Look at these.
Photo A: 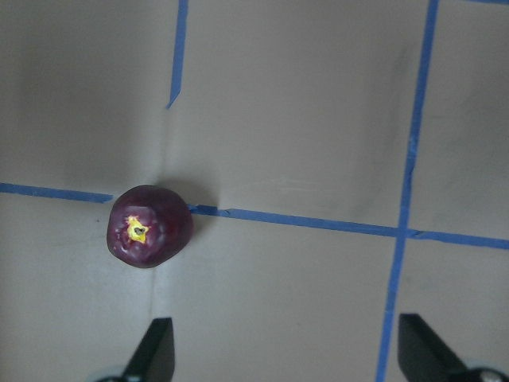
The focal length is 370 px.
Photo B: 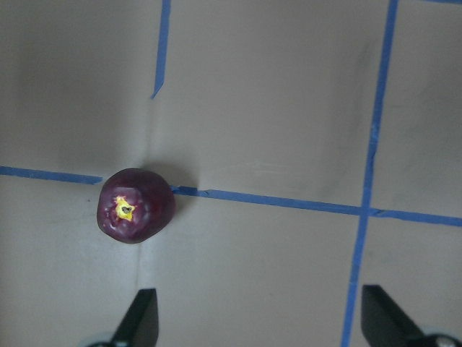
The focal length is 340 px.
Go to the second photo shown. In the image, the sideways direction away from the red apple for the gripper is right.
